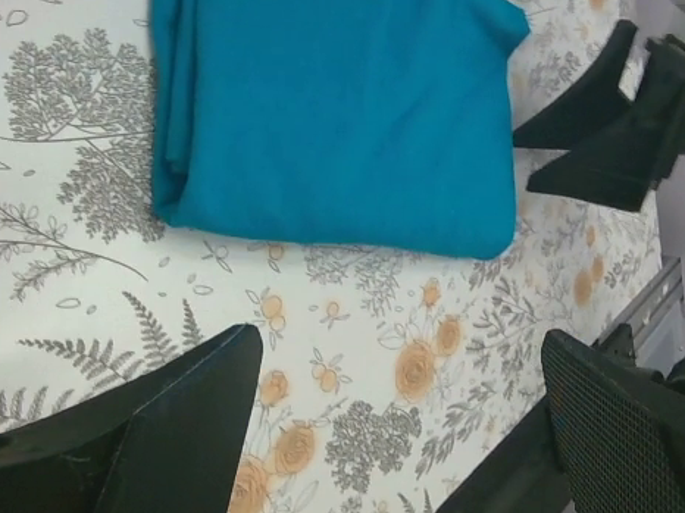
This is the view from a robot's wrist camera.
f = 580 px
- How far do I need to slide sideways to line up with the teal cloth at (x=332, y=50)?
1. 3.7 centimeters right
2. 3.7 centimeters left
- 2
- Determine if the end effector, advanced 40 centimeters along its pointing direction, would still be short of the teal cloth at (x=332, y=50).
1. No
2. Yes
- 1
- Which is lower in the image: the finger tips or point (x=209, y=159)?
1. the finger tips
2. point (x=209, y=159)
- 1
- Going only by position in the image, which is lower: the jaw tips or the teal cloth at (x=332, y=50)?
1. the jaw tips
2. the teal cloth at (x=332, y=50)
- 1
